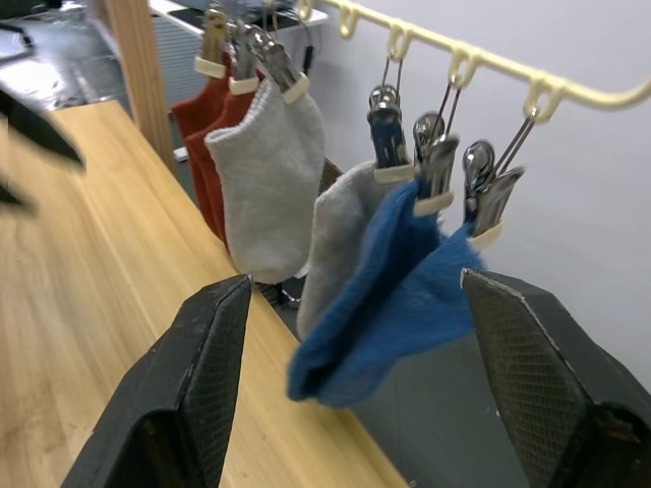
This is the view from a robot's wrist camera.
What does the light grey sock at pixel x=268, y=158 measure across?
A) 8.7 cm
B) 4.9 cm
A
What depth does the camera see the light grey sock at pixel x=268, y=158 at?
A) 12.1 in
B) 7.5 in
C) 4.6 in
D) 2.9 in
A
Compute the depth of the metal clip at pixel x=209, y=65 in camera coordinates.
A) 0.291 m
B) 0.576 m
A
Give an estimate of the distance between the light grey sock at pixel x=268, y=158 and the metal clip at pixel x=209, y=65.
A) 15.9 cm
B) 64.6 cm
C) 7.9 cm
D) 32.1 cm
C
